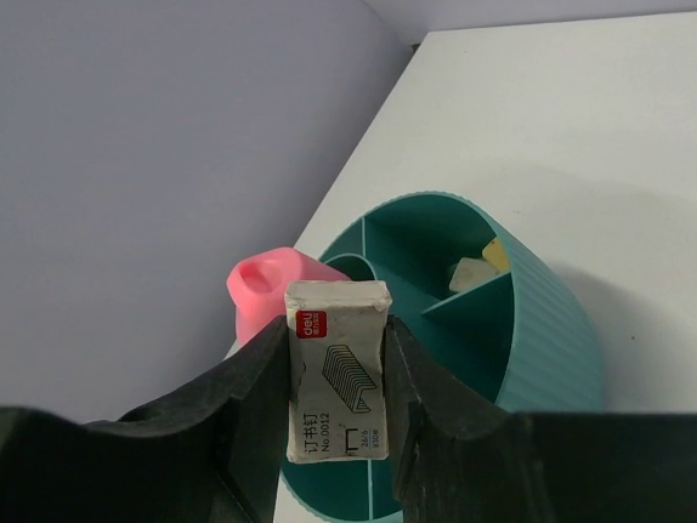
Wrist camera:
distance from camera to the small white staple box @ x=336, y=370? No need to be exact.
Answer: approximately 13 cm
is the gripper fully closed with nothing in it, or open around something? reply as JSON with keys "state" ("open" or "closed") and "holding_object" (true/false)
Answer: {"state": "open", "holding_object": true}
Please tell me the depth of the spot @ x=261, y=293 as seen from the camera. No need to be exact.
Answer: approximately 17 cm
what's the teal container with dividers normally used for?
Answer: holding stationery and small desk items
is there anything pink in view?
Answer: Yes, there's a pink object sticking up at the left side of the teal container.
